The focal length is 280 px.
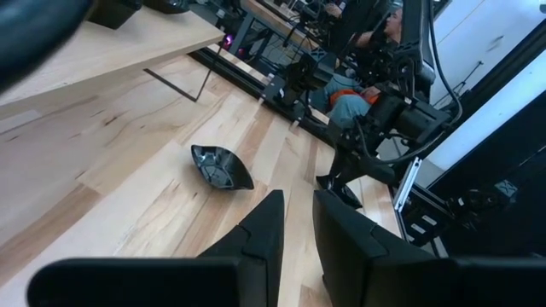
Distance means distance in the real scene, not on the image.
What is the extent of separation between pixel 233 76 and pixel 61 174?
1.613 feet

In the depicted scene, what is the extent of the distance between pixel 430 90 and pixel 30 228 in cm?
54.1

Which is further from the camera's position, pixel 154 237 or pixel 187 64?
pixel 187 64

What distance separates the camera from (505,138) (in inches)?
100.60

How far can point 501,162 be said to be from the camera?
2.455 m

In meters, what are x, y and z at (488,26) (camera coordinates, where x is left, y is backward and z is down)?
(-2.521, -3.225, -1.529)

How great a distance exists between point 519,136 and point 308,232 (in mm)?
2932

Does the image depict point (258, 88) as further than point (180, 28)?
Yes

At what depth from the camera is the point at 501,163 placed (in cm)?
245.0

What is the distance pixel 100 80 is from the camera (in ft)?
0.761

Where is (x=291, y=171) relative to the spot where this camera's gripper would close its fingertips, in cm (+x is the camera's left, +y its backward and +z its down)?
(-2.3, -44.5, 1.2)

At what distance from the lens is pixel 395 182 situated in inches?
29.69

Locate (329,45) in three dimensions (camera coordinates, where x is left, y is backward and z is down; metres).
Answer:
(-0.123, -0.619, -0.249)

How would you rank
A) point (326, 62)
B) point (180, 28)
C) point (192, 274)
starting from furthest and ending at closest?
1. point (326, 62)
2. point (180, 28)
3. point (192, 274)

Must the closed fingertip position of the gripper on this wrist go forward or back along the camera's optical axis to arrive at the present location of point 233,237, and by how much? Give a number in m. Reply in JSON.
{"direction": "back", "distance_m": 0.042}

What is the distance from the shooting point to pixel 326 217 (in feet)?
0.284

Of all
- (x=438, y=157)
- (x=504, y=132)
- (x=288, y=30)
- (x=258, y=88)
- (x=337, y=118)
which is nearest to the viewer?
(x=337, y=118)

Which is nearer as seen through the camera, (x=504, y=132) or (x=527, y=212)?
(x=527, y=212)

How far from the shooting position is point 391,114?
452 mm

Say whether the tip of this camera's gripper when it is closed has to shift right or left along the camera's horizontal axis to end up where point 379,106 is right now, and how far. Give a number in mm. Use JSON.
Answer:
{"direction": "right", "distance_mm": 165}

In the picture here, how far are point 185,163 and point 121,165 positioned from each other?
0.291 feet

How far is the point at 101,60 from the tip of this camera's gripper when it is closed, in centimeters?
23.5

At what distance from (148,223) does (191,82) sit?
38.0cm

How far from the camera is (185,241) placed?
32.2cm

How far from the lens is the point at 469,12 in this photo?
321.7 centimetres

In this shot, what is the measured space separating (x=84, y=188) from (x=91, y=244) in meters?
0.071

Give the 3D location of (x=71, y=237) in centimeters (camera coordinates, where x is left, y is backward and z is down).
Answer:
(19.6, -26.3, 7.8)
